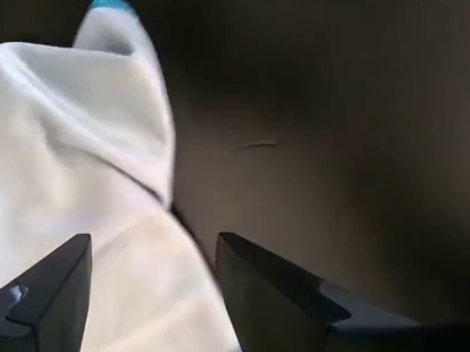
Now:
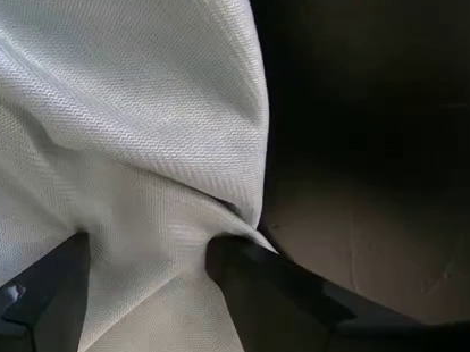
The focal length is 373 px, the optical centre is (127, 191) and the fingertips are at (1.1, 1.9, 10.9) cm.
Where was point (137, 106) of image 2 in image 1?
[107, 126]
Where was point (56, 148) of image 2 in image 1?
[58, 144]
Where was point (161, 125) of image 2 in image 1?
[118, 138]
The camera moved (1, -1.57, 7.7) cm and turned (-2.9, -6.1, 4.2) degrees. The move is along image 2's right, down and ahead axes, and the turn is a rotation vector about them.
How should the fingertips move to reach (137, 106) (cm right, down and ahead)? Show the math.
Same point in image 1: (107, 126)
Lens distortion: small
Corrected for the turn = (107, 126) rotated by (2.9, 6.1, -4.2) degrees = (141, 107)
Shift in x = 141 − 137 = 4 px, too small to triangulate
Depth ≈ 9.0 cm
Right of the camera = (x − centre x) × depth ÷ focal length = (137 − 127) × 9.0 ÷ 373 = 0.2 cm
Down from the camera = (y − centre y) × depth ÷ focal length = (106 − 191) × 9.0 ÷ 373 = -2.1 cm
Offset = (right, down, depth) − fingertips = (0.2, -2.1, 9.0) − (1.1, 1.9, 10.9) = (-0.9, -4.0, -1.9) cm
Between the fingers? no
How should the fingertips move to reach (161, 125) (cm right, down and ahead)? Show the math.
Same point in image 1: (118, 138)
Lens distortion: small
Corrected for the turn = (118, 138) rotated by (2.9, 6.1, -4.2) degrees = (153, 118)
Shift in x = 153 − 161 = -8 px, too small to triangulate
Depth ≈ 8.9 cm
Right of the camera = (x − centre x) × depth ÷ focal length = (161 − 127) × 8.9 ÷ 373 = 0.8 cm
Down from the camera = (y − centre y) × depth ÷ focal length = (125 − 191) × 8.9 ÷ 373 = -1.6 cm
Offset = (right, down, depth) − fingertips = (0.8, -1.6, 8.9) − (1.1, 1.9, 10.9) = (-0.3, -3.5, -2.0) cm
Between the fingers? no
